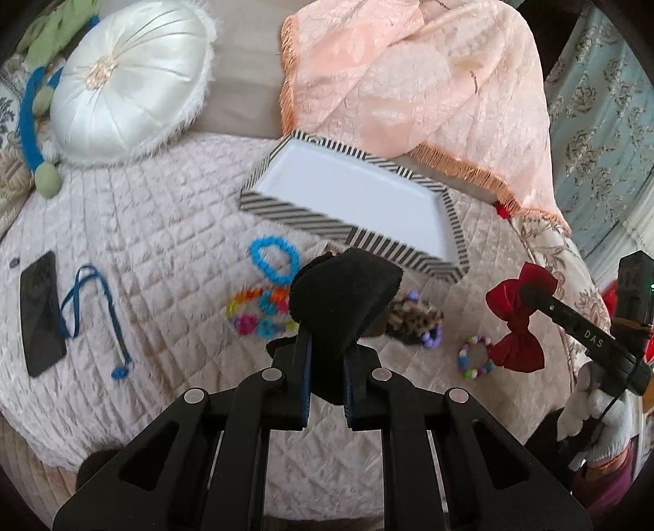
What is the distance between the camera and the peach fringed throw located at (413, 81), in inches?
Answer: about 15.4 inches
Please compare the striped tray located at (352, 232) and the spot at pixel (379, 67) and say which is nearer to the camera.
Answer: the striped tray located at (352, 232)
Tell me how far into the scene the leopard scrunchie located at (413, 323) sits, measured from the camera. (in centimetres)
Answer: about 25.1 centimetres
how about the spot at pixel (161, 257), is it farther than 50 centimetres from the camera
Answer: no
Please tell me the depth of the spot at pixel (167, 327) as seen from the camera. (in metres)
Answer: about 0.202 metres
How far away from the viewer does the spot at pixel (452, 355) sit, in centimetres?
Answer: about 26.3 centimetres
